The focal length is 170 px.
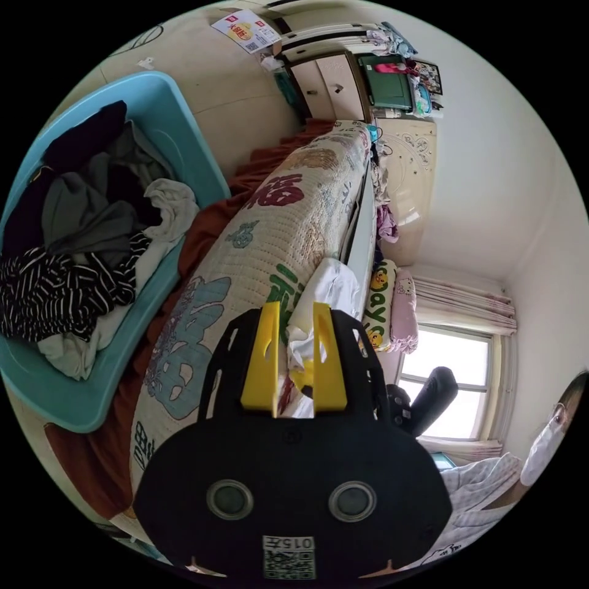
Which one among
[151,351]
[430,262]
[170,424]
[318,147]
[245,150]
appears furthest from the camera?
[430,262]

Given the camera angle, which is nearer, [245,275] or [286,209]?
[245,275]

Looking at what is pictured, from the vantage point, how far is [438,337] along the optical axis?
2057 millimetres

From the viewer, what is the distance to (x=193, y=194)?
12.91 inches

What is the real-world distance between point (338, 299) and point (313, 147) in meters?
0.505

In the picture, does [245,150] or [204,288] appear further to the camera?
[245,150]

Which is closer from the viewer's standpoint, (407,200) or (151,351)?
(151,351)

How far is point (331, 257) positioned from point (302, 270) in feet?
0.458

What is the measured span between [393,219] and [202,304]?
2.269 m

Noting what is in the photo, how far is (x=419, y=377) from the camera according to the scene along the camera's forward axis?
197.6cm

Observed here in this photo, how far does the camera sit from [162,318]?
239mm

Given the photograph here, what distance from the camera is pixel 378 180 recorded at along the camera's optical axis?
1.112 meters

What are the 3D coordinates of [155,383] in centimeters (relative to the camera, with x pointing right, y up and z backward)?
(-18.1, -10.6, -16.1)

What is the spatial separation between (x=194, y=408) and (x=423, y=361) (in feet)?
9.378

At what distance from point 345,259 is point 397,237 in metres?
1.861

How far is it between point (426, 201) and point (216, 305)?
238.3 centimetres

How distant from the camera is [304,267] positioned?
0.264 m

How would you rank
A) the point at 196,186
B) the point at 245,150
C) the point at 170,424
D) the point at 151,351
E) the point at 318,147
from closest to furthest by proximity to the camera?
the point at 170,424 < the point at 151,351 < the point at 196,186 < the point at 318,147 < the point at 245,150

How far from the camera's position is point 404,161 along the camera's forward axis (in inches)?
46.55

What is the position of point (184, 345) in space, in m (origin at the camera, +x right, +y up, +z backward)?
(-0.135, -0.055, -0.178)

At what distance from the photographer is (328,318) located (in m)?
0.105

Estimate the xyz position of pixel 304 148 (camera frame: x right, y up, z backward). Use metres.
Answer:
(0.026, 0.528, -0.459)

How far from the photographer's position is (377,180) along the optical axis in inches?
43.92
